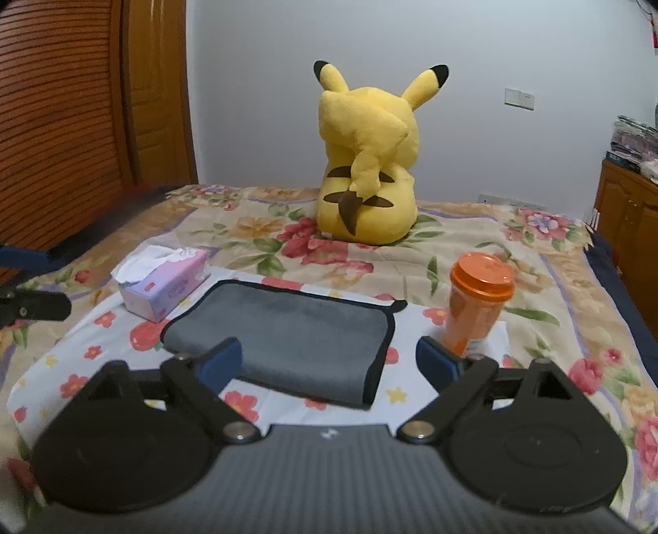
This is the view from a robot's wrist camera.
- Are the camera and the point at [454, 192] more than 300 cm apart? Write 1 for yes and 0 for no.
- 0
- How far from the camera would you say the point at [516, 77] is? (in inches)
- 43.6 in.
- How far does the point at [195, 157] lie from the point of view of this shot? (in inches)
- 72.2 in.
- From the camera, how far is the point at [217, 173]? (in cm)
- 189.5 cm.
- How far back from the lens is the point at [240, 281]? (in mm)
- 519 mm.
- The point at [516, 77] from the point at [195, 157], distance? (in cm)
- 202.9 cm.
